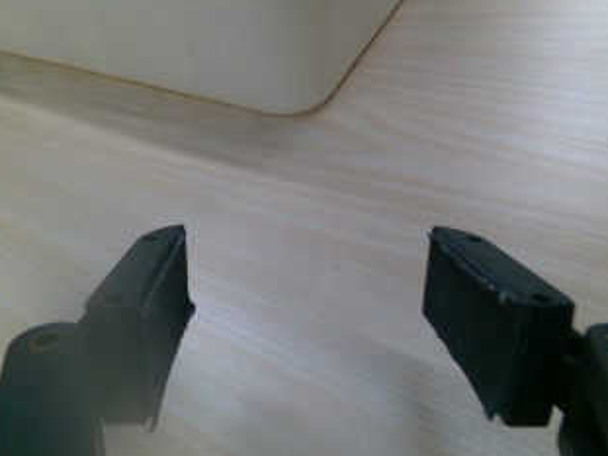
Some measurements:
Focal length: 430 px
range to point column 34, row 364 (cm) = 6
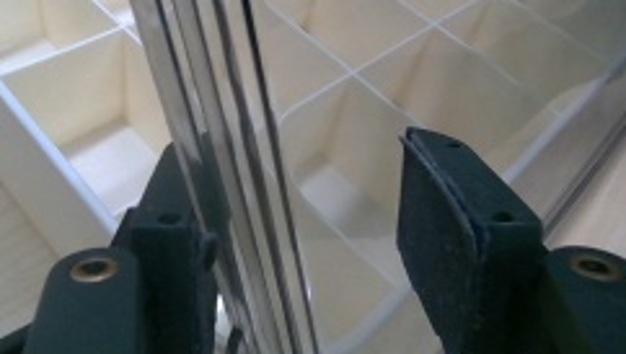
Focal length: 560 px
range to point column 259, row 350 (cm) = 9
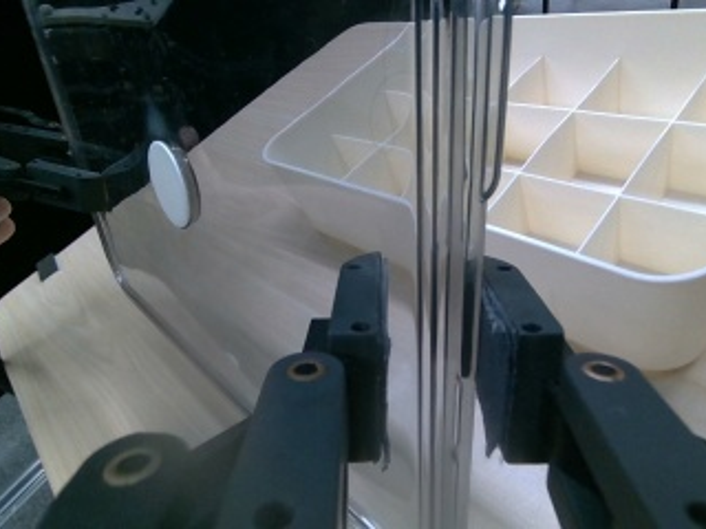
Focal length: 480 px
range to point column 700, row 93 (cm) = 26
